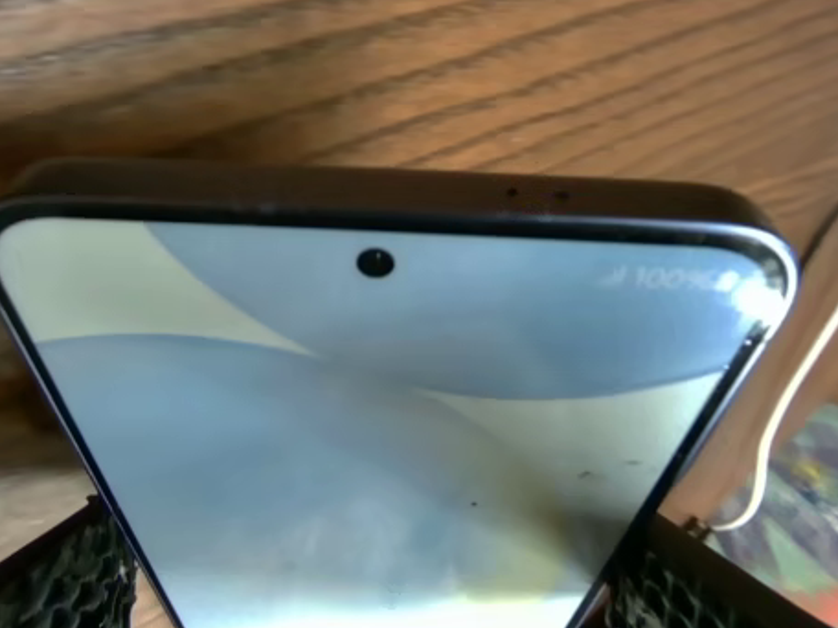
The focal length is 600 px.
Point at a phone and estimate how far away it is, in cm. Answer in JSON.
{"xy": [388, 370], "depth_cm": 6.4}
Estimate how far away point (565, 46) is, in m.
0.13
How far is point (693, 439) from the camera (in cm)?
7.0
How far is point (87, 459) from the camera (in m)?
0.07
